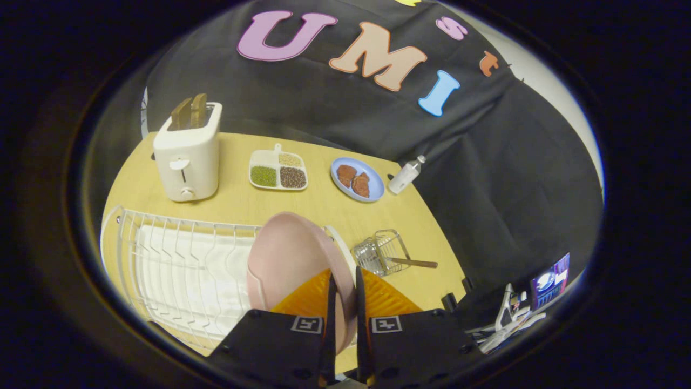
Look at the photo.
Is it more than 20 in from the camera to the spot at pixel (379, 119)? Yes.
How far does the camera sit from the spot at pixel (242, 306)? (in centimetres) 23.1
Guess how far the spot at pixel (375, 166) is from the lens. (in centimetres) 80.2
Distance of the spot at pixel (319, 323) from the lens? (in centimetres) 6.3
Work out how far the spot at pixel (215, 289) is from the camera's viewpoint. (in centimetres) 22.5
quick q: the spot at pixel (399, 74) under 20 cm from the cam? No.
